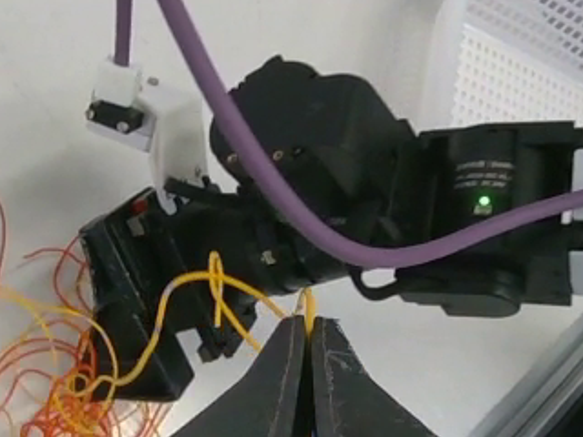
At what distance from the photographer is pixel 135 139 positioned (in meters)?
0.37

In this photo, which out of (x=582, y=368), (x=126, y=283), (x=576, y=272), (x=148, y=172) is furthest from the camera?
(x=582, y=368)

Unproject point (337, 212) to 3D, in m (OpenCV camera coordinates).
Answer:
(0.017, -0.002, 0.301)

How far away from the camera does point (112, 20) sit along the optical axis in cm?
55.4

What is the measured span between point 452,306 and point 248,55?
343 mm

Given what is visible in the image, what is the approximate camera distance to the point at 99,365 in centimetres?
39.7

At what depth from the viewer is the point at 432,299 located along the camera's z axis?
1.051 ft

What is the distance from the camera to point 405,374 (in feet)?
1.82

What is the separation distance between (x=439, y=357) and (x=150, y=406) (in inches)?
9.29

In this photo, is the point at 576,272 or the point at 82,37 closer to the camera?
the point at 576,272

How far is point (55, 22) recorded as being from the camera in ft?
1.76

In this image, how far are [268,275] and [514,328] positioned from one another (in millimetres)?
339

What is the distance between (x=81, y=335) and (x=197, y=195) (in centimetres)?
17.2

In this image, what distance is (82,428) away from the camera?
0.44 metres

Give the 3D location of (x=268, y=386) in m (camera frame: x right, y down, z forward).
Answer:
(-0.004, 0.024, 0.102)

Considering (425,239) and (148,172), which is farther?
(148,172)

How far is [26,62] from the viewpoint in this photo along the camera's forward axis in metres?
0.52

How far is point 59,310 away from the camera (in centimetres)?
46.6

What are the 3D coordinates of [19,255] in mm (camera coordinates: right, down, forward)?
(-182, 26, 471)

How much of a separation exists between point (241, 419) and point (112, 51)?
1.634 feet

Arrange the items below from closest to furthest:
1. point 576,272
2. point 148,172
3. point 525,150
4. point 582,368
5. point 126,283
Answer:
1. point 576,272
2. point 525,150
3. point 126,283
4. point 148,172
5. point 582,368

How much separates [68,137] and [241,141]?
287 mm

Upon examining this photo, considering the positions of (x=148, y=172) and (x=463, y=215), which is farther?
(x=148, y=172)
